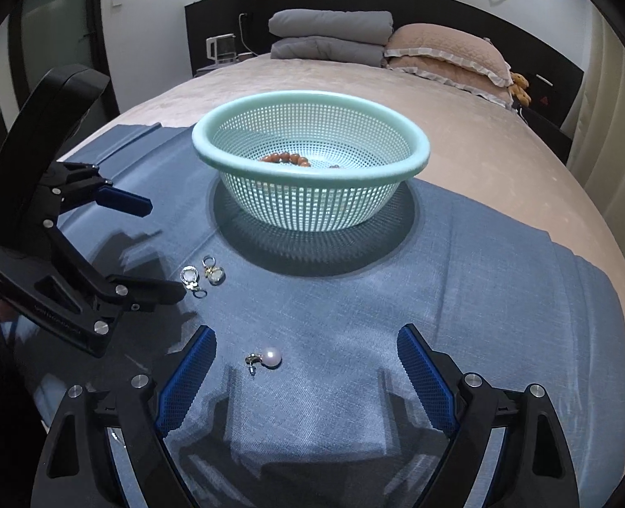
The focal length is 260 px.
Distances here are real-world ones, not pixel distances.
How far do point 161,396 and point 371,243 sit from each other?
0.614 feet

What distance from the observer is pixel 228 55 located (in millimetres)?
1298

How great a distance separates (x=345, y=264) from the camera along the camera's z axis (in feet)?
0.652

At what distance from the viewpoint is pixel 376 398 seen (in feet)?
0.435

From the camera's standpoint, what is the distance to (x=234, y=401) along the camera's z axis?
129 mm

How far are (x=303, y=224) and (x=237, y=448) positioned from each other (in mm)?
162

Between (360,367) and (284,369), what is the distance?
0.046m

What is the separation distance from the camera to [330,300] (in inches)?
7.01

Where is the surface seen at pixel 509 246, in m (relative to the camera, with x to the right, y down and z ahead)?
(0.209, -0.010, 0.213)

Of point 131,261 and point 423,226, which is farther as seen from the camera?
point 423,226

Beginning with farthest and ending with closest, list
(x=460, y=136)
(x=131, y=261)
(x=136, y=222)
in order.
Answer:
(x=460, y=136), (x=136, y=222), (x=131, y=261)

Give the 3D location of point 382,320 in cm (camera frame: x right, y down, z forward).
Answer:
(4.8, 4.6, 16.8)

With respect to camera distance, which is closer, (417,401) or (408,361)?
(408,361)

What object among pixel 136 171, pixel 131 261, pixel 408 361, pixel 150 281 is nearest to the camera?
pixel 408 361

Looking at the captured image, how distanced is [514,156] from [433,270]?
1.481 ft

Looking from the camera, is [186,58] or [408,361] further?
[186,58]

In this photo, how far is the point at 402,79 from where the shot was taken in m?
0.792

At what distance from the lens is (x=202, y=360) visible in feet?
0.314

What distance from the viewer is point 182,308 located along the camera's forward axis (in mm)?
167

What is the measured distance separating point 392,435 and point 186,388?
11.6cm

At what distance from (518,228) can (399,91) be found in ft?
1.866

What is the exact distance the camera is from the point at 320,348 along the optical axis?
0.154 m

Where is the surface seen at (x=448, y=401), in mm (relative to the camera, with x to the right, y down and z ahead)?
(46, 49, 66)
